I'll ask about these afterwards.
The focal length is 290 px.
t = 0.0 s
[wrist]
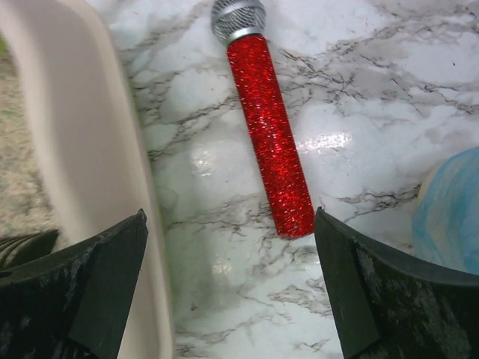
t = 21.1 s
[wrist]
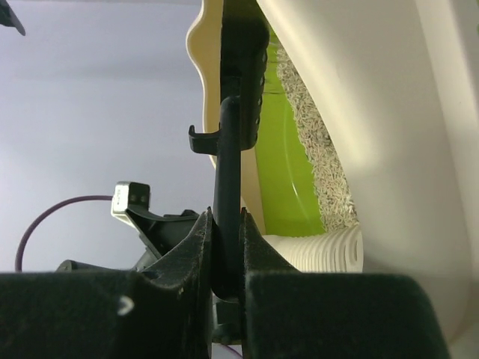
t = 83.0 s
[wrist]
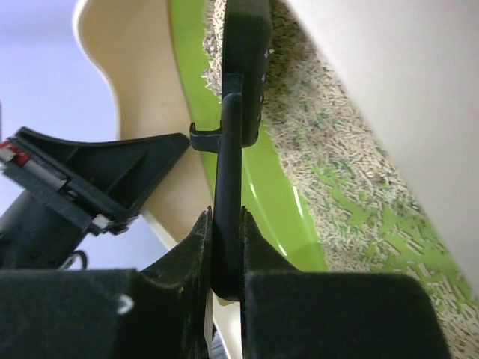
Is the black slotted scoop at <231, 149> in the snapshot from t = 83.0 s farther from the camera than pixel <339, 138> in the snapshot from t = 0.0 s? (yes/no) No.
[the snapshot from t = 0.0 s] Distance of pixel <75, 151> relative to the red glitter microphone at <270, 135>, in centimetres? Approximately 15.3 cm.
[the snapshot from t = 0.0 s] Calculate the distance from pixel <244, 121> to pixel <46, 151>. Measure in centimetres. Approximately 18.0 cm.
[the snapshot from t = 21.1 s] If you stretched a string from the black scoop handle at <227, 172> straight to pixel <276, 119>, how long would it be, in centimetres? Approximately 24.3 cm.
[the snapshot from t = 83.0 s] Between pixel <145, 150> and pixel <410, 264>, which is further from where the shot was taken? Pixel <145, 150>.
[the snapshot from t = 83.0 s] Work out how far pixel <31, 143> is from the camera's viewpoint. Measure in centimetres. Approximately 20.3 cm.
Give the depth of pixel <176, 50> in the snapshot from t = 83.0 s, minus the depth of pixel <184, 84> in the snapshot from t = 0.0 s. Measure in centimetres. -4.5 cm.
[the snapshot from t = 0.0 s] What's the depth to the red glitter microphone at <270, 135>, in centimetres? Approximately 26.1 cm.
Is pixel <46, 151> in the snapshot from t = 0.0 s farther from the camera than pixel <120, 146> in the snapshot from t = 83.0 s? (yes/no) No.
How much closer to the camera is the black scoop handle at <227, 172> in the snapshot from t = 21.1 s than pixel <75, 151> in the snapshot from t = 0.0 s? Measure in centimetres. 4.0 cm.
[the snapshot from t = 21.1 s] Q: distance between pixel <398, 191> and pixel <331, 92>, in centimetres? Approximately 4.5 cm.
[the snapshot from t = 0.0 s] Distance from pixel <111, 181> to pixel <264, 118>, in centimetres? Approximately 13.5 cm.
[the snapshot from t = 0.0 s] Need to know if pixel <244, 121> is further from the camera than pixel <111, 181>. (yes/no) Yes.
